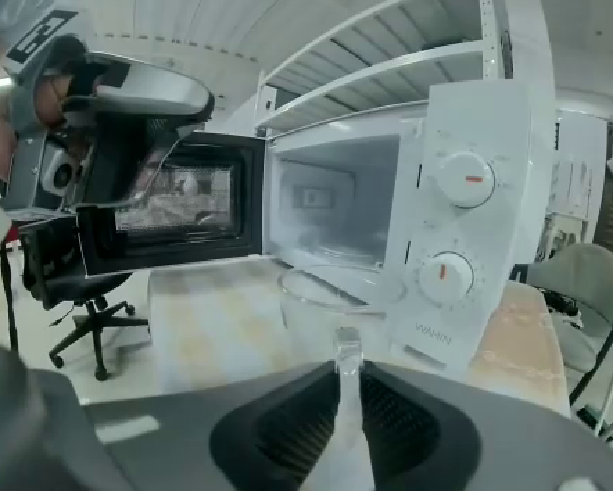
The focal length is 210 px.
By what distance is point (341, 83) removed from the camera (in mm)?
980

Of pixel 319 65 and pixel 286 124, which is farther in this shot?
pixel 286 124

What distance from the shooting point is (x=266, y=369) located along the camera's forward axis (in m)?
0.174

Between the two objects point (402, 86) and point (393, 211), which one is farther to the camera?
point (402, 86)

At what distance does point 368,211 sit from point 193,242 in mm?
418

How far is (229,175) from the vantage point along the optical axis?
403 mm

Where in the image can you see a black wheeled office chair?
(96, 315)

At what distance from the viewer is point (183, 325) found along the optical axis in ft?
0.762

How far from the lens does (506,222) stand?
101 millimetres

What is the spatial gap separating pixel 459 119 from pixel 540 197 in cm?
101.2

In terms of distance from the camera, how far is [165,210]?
0.368m

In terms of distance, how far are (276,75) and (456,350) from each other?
86.83 inches

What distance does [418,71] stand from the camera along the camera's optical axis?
0.722 metres

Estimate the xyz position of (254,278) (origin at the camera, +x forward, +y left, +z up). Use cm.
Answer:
(37.2, 9.2, -5.6)

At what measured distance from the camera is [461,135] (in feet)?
0.397

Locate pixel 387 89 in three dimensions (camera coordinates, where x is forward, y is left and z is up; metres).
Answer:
(0.958, -0.399, 0.874)

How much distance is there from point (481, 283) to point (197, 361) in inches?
10.01

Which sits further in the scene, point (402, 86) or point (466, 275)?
point (402, 86)
